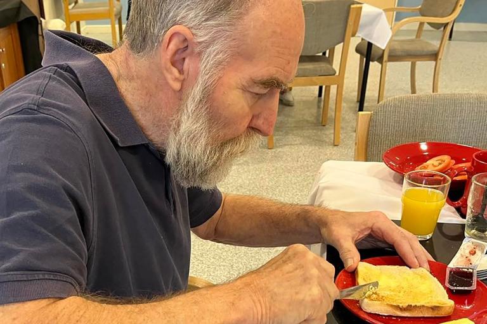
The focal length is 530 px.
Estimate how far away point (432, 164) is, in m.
1.265
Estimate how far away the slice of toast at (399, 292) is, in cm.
85.0
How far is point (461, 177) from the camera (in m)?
1.182
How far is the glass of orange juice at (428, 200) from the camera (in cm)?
106.8
